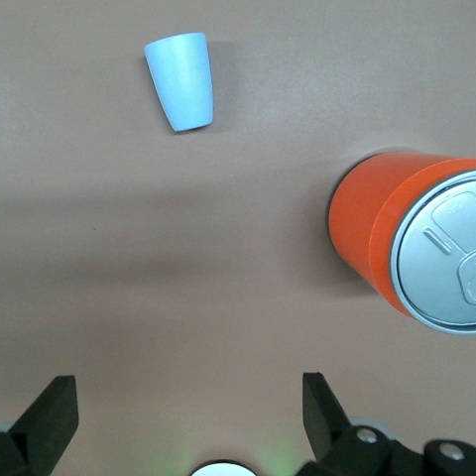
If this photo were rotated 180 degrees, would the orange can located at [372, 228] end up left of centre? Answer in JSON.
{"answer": "yes"}
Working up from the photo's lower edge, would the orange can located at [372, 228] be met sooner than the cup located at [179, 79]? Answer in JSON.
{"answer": "yes"}
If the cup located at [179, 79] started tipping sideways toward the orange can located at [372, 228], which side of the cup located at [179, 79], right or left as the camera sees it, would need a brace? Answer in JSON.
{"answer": "right"}
